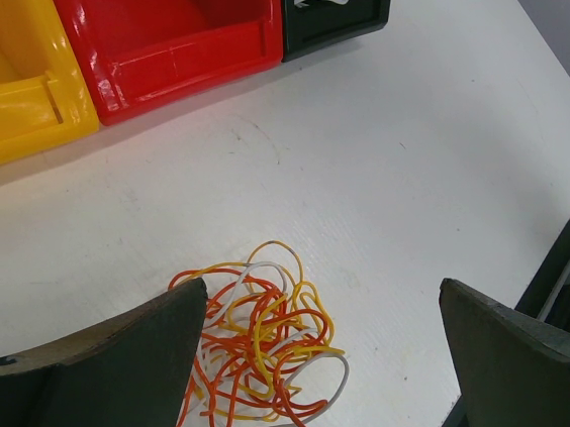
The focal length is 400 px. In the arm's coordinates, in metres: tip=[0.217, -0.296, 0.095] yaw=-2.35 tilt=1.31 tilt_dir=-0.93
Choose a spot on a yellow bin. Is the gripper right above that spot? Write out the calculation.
Yellow bin: pixel (48, 112)
Where the gripper would land: (263, 316)
Error right in the image ≈ -0.108 m
Error up in the image ≈ 0.072 m
Image right, in the arm's axes = (cos(yaw), sin(yaw)) = (cos(-2.35), sin(-2.35)) = (-0.703, -0.711)
Image up, in the arm's axes = (-sin(yaw), cos(yaw)) = (0.711, -0.703)
Move = error right * image right + error up * image up = -0.108 * (-0.703, -0.711) + 0.072 * (0.711, -0.703) = (0.127, 0.026) m
Target = tip + move = (0.217, -0.296) + (0.127, 0.026) = (0.344, -0.270) m
Distance to move = sqrt(0.127^2 + 0.026^2) = 0.130 m
Lined up (within 0.02 m)? 0.130 >= 0.02, so no
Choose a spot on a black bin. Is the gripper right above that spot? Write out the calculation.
Black bin: pixel (319, 24)
Where the gripper would land: (263, 316)
Error right in the image ≈ 0.016 m
Error up in the image ≈ 0.187 m
Image right, in the arm's axes = (cos(yaw), sin(yaw)) = (cos(-2.35), sin(-2.35)) = (-0.703, -0.711)
Image up, in the arm's axes = (-sin(yaw), cos(yaw)) = (0.711, -0.703)
Move = error right * image right + error up * image up = 0.016 * (-0.703, -0.711) + 0.187 * (0.711, -0.703) = (0.122, -0.143) m
Target = tip + move = (0.217, -0.296) + (0.122, -0.143) = (0.339, -0.439) m
Distance to move = sqrt(0.122^2 + (-0.143)^2) = 0.188 m
Lined up (within 0.02 m)? 0.188 >= 0.02, so no
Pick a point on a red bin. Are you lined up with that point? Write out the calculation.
Red bin: pixel (149, 49)
Where the gripper would land: (263, 316)
Error right in the image ≈ -0.076 m
Error up in the image ≈ 0.113 m
Image right, in the arm's axes = (cos(yaw), sin(yaw)) = (cos(-2.35), sin(-2.35)) = (-0.703, -0.711)
Image up, in the arm's axes = (-sin(yaw), cos(yaw)) = (0.711, -0.703)
Move = error right * image right + error up * image up = -0.076 * (-0.703, -0.711) + 0.113 * (0.711, -0.703) = (0.134, -0.025) m
Target = tip + move = (0.217, -0.296) + (0.134, -0.025) = (0.351, -0.321) m
Distance to move = sqrt(0.134^2 + (-0.025)^2) = 0.136 m
Lined up (within 0.02 m)? 0.136 >= 0.02, so no
